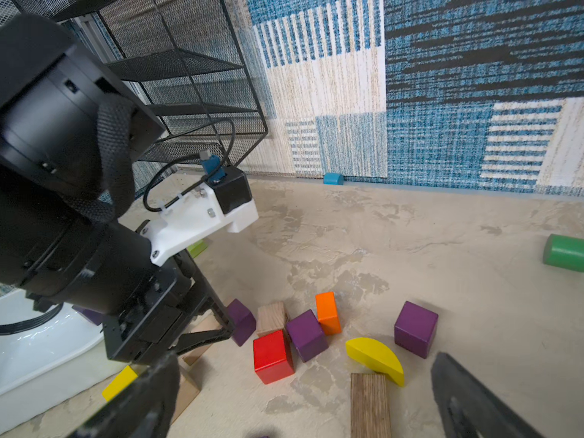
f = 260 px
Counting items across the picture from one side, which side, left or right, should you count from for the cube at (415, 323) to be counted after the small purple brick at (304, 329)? left
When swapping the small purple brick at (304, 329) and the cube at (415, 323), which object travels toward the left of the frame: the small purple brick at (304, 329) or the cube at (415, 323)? the cube
